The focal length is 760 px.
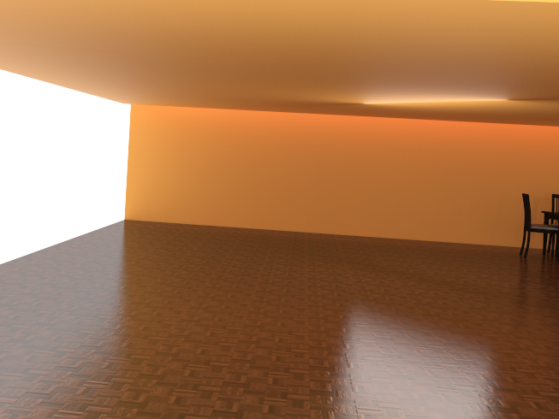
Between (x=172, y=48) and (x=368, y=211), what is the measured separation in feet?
23.3

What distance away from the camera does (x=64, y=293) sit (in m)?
5.57

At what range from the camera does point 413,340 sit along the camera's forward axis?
494 centimetres

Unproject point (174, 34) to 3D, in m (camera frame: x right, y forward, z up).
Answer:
(-0.54, 3.83, 0.90)

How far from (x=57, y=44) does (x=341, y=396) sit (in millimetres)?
2604

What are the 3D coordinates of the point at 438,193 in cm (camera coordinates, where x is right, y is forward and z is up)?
(227, 1110, 23)

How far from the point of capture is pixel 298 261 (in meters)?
8.15

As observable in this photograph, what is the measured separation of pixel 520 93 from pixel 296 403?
11.9 ft

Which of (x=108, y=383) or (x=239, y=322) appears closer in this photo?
(x=108, y=383)

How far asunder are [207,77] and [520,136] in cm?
634

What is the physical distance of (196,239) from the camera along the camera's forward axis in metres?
9.41

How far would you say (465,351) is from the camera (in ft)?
15.6

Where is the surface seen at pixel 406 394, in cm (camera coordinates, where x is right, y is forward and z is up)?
(61, 381, -90)

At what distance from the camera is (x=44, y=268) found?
656cm

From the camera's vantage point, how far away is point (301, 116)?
36.3 feet

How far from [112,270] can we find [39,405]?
11.6ft

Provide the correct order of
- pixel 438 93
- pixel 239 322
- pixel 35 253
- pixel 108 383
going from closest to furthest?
pixel 108 383
pixel 239 322
pixel 438 93
pixel 35 253

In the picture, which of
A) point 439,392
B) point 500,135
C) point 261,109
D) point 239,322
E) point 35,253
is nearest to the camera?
point 439,392

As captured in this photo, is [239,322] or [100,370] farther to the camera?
[239,322]

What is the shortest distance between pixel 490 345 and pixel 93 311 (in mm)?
2573

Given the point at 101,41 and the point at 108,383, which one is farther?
the point at 101,41

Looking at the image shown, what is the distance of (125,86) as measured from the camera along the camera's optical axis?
7500mm

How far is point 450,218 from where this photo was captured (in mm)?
11119
